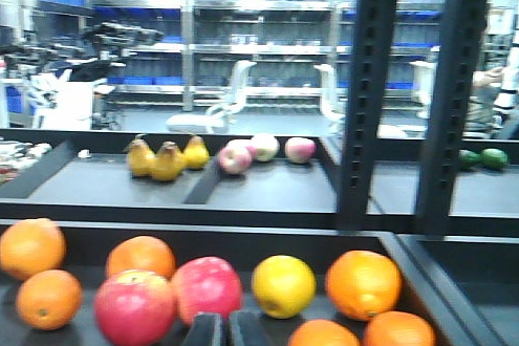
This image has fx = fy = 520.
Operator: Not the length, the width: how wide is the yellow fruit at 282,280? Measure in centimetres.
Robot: Probably around 8.4 centimetres.
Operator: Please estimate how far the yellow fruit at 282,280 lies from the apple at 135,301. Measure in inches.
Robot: Around 7.6 inches.
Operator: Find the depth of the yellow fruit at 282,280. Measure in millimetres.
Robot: It's 671 millimetres away.
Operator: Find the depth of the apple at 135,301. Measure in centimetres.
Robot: Around 59.3 centimetres.
